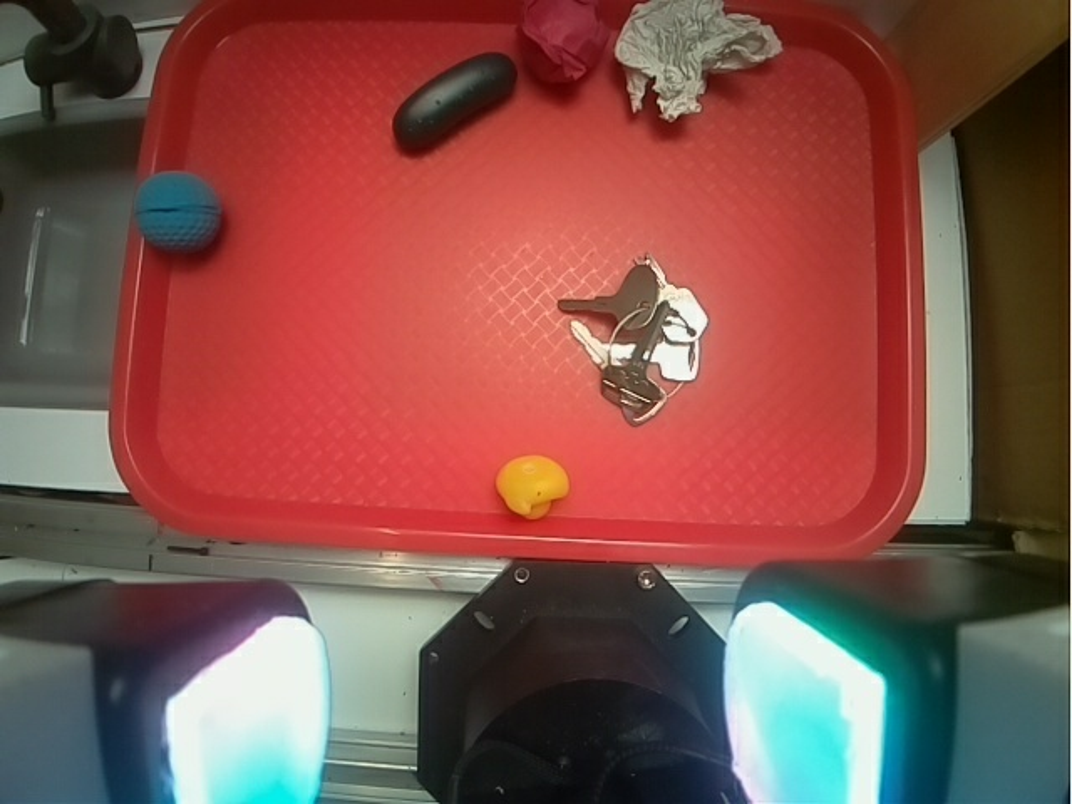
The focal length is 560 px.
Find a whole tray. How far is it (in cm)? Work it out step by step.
Pixel: (501, 337)
Opposite edges: (124, 283), (922, 283)
Size in pixels = 922 − 124 = 798 px
Physical size ≈ 41.5 cm
Distance = focal length × physical size / size in pixels = 560 × 41.5 / 798 = 29.1 cm
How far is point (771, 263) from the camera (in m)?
0.286
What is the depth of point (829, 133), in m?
0.289
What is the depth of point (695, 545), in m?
0.266
